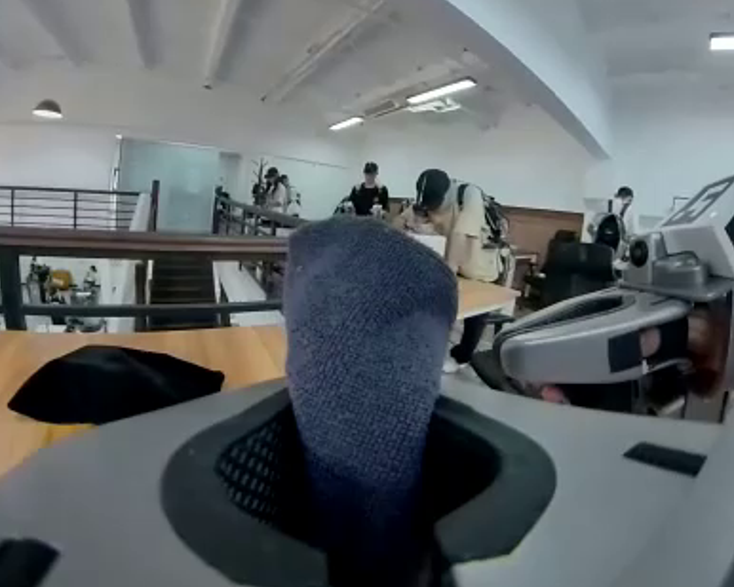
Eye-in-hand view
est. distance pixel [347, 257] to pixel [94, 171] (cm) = 603
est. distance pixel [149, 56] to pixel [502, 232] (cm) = 546
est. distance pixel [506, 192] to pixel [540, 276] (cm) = 135
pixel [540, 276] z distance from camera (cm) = 352
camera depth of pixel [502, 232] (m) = 1.73
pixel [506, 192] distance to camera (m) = 3.92
